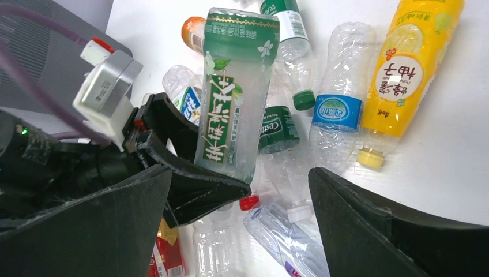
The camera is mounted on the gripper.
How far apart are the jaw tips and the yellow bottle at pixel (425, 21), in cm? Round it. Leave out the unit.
29

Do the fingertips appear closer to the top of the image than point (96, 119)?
no

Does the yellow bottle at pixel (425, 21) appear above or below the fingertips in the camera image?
above

